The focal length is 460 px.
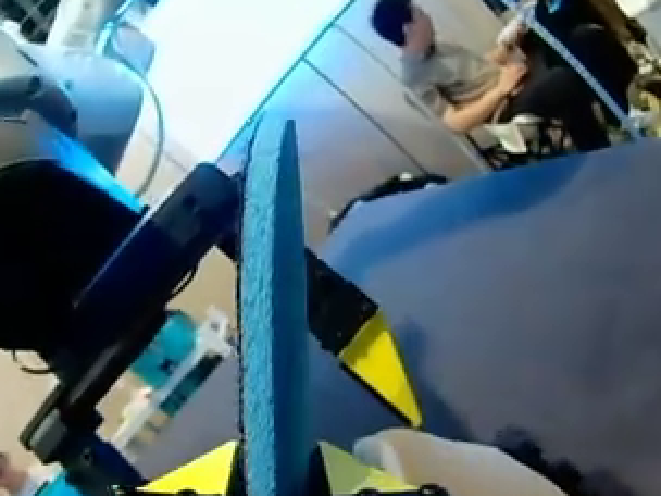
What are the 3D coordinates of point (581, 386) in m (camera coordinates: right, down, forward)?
(0.135, 0.070, 0.210)

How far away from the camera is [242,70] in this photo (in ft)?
5.83

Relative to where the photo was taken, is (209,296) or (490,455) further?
(209,296)

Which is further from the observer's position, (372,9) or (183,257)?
(372,9)

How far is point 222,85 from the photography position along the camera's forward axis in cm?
182.1

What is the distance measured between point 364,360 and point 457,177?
2.14 m

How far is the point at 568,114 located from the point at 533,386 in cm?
157.0

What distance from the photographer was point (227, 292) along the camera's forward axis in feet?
7.72

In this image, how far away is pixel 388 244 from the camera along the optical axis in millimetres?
655

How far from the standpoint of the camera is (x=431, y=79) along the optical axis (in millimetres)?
1853

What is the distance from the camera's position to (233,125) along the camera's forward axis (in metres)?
1.92

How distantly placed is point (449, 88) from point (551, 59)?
46.5 cm

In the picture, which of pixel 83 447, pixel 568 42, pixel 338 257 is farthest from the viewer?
pixel 568 42

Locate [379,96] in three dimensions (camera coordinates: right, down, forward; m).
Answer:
(0.235, -0.695, 2.038)

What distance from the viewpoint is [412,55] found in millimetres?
1834

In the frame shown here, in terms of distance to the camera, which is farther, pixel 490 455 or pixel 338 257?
pixel 338 257

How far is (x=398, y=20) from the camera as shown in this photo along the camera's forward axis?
1.77 meters

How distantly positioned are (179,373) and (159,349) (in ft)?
0.44

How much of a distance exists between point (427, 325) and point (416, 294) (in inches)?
2.57

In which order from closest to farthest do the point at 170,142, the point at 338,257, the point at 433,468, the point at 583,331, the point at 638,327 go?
the point at 433,468 < the point at 638,327 < the point at 583,331 < the point at 338,257 < the point at 170,142

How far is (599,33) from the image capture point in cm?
177.3

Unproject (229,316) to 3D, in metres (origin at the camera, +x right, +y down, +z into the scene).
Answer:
(-0.508, 0.346, 2.267)

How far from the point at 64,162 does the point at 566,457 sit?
0.24m
